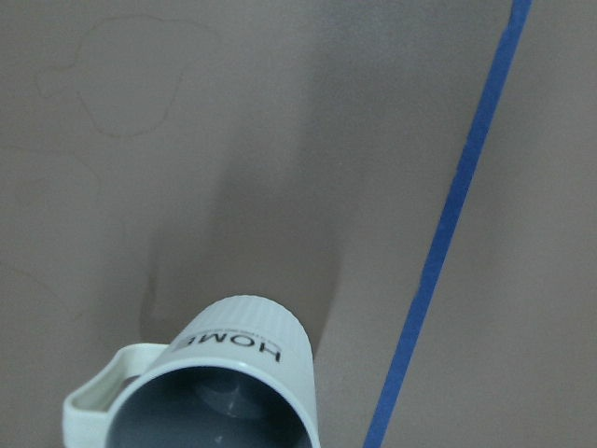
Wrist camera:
camera to the surface at (165,81) distance pls
Report lengths in cm. Just the number.
24

What is the distance between the camera and the surface at (508,77) in cm? Just the number.
23

Depth of the surface at (159,352) from the viewer in cm? Just the number.
24

Calculate the distance from the surface at (165,81) to the surface at (287,213). Report lengths in cm. Just the number.
10

